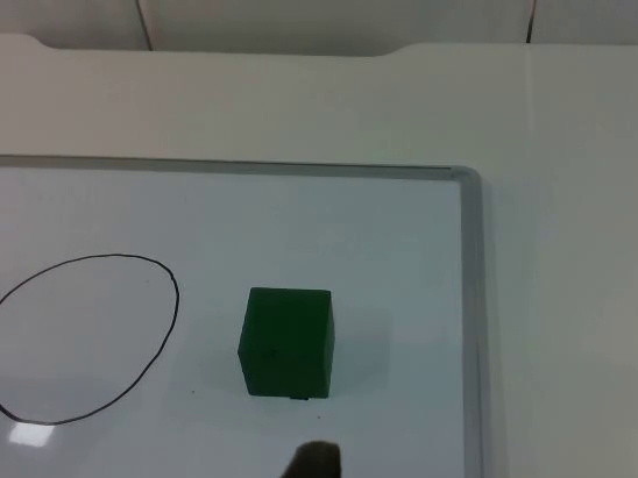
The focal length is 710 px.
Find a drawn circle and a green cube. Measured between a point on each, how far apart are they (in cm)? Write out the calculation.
Drawn circle: at (97, 295), depth ~ 49.9 cm
Green cube: at (285, 349), depth ~ 40.2 cm
Gap in the image plane ~ 14.6 cm
Depth gap = 49.9 - 40.2 = 9.7 cm
Distance = sqrt(gap in the image plane**2 + depth gap**2) = sqrt(14.6**2 + 9.7**2) = 17.5 cm
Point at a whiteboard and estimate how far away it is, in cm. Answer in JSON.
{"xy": [169, 465], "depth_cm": 41.2}
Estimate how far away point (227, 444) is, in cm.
42.0
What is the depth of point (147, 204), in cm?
56.0
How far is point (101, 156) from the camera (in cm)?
60.0
